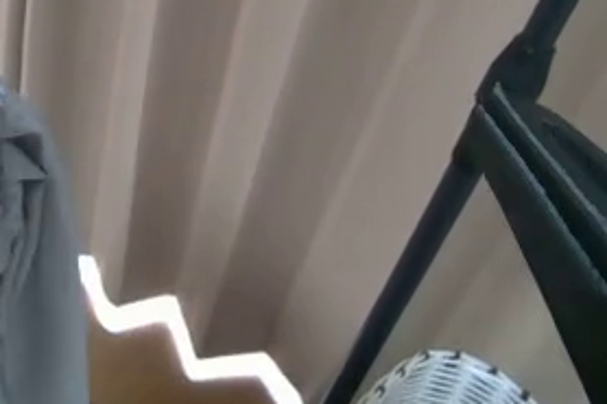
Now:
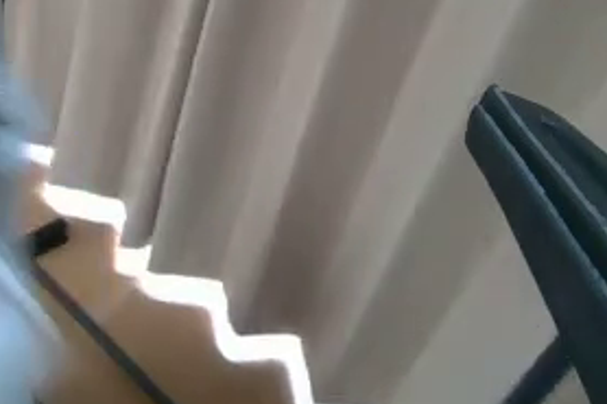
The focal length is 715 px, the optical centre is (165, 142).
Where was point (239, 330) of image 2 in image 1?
[115, 301]
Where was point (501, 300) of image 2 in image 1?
[352, 231]
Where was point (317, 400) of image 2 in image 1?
[200, 354]
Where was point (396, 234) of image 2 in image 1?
[248, 185]
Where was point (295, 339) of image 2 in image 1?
[172, 299]
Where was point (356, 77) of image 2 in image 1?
[186, 37]
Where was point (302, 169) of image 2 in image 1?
[149, 135]
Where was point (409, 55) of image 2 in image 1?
[233, 9]
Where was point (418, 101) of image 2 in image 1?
[248, 53]
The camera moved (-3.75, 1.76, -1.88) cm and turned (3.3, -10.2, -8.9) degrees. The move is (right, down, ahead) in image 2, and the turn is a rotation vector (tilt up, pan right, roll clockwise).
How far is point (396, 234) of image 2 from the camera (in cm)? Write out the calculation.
Match in image 1: (248, 185)
Lens distortion: small
Without the rotation = (248, 185) rotated by (-3.3, 10.2, 8.9) degrees = (370, 252)
Disparity in x = 370 - 396 = -26 px
Pixels from centre = 370 - 165 = 205 px
Depth = (focal length * move right - pixels from centre * move ahead) / disparity = (715 * (-3.75) - 205 * (-1.88)) / (-26) = (-2681.25 - (-385.4)) / (-26) = -2295.85 / (-26) = 88.3 cm
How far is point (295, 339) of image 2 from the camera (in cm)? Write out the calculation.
Match in image 1: (172, 299)
Lens distortion: small
Without the rotation = (172, 299) rotated by (-3.3, 10.2, 8.9) degrees = (273, 355)
Disparity in x = 273 - 295 = -22 px
Pixels from centre = 273 - 165 = 108 px
Depth = (focal length * move right - pixels from centre * move ahead) / disparity = (715 * (-3.75) - 108 * (-1.88)) / (-22) = (-2681.25 - (-203.04)) / (-22) = -2478.21 / (-22) = 112.6 cm
